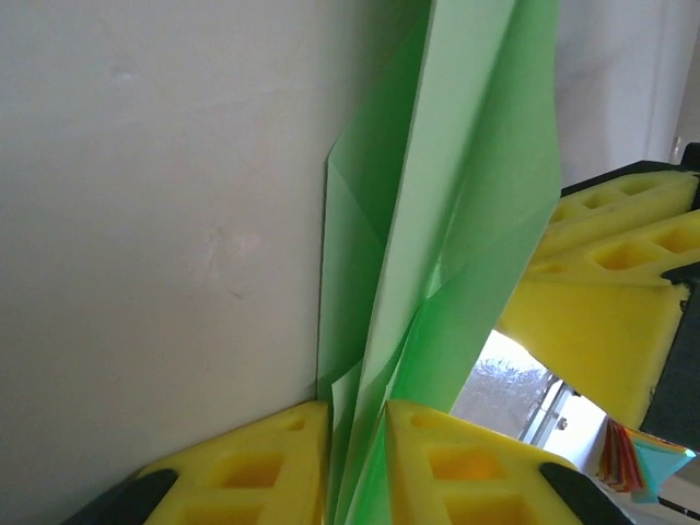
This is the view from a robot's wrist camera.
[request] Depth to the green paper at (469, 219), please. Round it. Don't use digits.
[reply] Ten centimetres
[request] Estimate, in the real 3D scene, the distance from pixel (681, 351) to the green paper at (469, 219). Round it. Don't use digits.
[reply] Five centimetres
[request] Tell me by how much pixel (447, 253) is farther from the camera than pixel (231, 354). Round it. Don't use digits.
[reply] Three centimetres
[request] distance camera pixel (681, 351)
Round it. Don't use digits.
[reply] Eight centimetres
